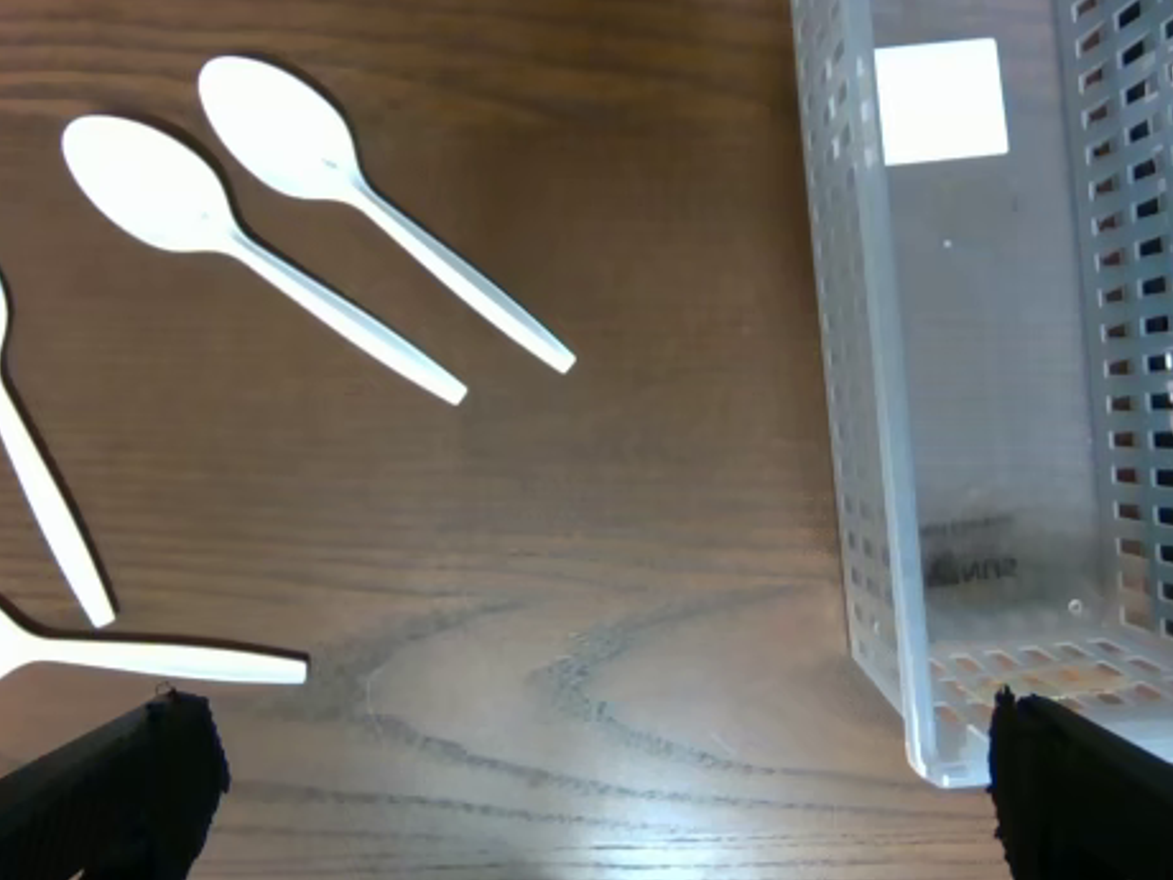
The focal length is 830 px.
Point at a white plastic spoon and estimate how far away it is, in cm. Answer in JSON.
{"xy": [149, 182], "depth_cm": 30.5}
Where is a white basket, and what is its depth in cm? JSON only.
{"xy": [1067, 281], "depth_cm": 32.0}
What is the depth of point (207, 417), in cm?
31.1
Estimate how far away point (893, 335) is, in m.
0.232
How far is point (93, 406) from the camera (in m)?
0.309
